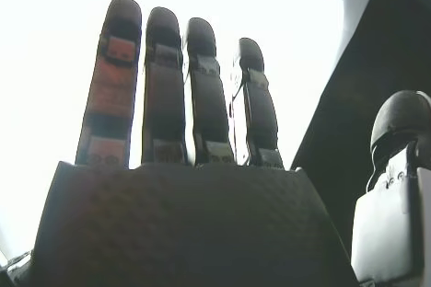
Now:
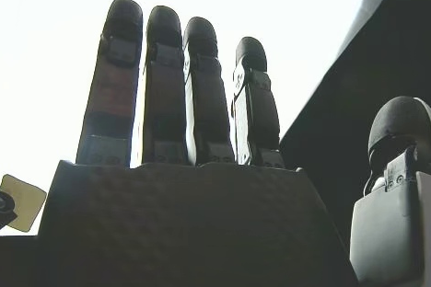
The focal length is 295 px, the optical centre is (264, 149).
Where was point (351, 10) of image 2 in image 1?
[333, 32]
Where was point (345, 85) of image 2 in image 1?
[341, 101]
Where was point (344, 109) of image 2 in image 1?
[345, 123]
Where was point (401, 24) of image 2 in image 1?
[383, 35]
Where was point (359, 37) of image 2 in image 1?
[346, 54]
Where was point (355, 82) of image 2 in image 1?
[351, 96]
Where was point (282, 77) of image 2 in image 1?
[280, 104]
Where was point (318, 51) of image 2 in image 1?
[309, 74]
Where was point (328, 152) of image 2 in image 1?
[337, 167]
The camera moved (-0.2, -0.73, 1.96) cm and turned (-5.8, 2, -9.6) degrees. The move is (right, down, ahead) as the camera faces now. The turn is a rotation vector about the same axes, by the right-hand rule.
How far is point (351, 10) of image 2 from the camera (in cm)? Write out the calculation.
Match in image 1: (333, 32)
Lens distortion: small
With the camera's turn undone = (333, 32) rotated by (5.8, -2, 9.6) degrees = (347, 10)
Shift in x = 347 - 351 = -4 px, too small to triangulate
Estimated depth ≈ 50.2 cm
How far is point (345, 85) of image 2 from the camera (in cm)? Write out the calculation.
Match in image 1: (341, 101)
Lens distortion: small
With the camera's turn undone = (341, 101) rotated by (5.8, -2, 9.6) degrees = (341, 83)
Shift in x = 341 - 345 = -4 px, too small to triangulate
Estimated depth ≈ 57.7 cm
